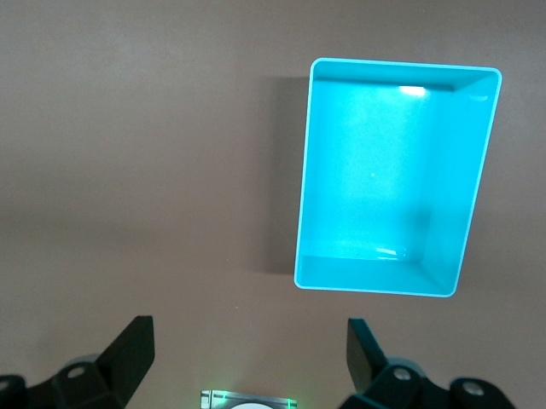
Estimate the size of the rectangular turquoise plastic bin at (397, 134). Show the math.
Actual size ~ 31.7 cm
Edge pixels: (389, 292), (406, 63)
Size in pixels = sqrt((406 - 389)**2 + (292 - 63)**2) = 230 px
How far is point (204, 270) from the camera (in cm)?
59.9
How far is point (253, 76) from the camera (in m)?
0.513
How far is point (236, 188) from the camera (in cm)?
55.8
